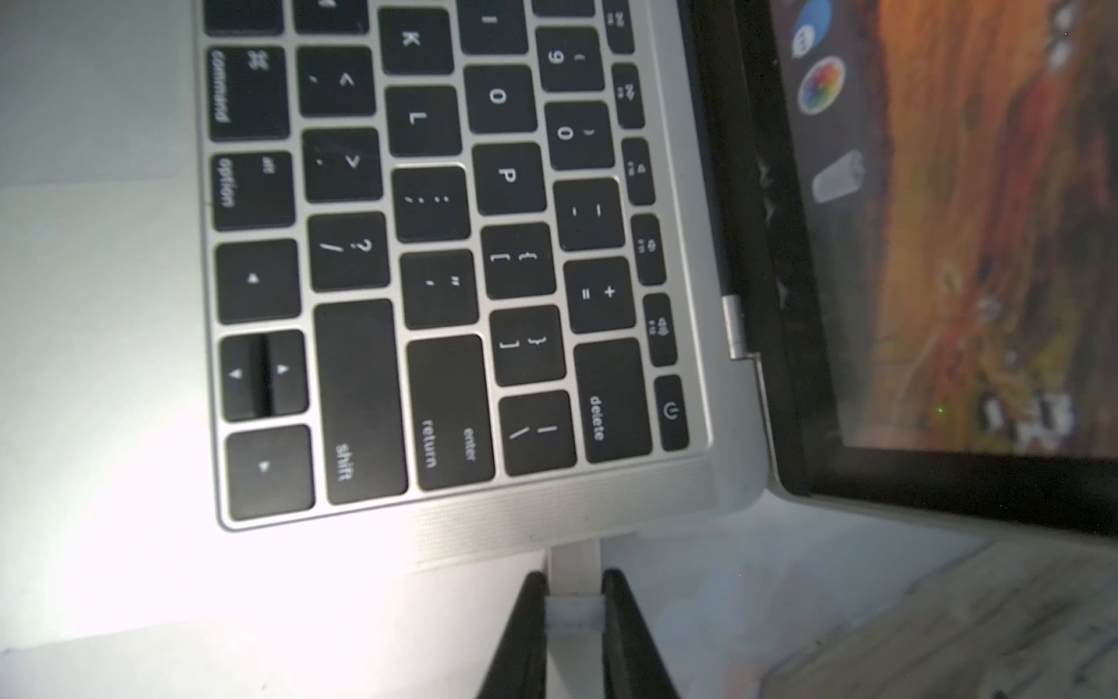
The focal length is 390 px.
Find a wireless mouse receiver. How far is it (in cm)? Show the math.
Location: (574, 557)
Endpoints: (547, 570), (601, 566)
Span in the image = √((601 − 547)² + (570 − 566)²) = 54 px
Actual span ≈ 1.3 cm
Depth = focal length × actual span ÷ span in the image = 390 × 1.3 ÷ 54 = 9.4 cm
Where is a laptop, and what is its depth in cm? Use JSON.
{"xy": [545, 502], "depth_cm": 8.8}
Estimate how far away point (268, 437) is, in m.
0.078
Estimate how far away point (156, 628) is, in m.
0.083
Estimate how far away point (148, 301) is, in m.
0.077
